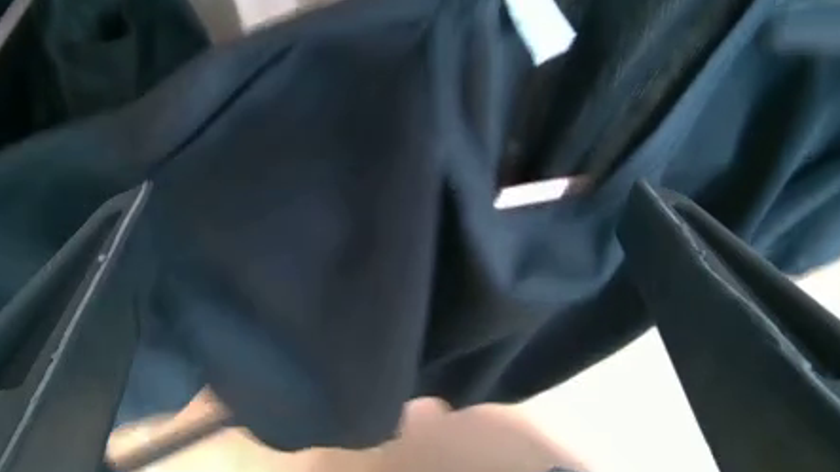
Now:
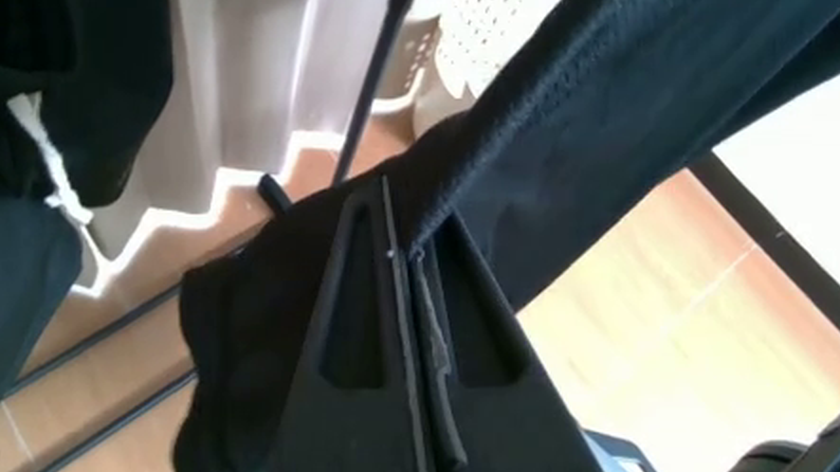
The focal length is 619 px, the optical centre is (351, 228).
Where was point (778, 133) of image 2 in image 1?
out of view
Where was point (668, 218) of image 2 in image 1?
out of view
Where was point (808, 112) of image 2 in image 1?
out of view
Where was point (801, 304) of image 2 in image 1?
out of view
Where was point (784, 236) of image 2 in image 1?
out of view
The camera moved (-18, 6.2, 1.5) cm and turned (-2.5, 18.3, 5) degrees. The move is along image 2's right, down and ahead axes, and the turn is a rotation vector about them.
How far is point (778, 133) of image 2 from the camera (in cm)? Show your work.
In image 1: out of view, so can't triangulate
Estimated depth: about 149.8 cm
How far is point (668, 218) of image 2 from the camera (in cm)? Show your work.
In image 1: out of view, so can't triangulate
Estimated depth: about 163.4 cm
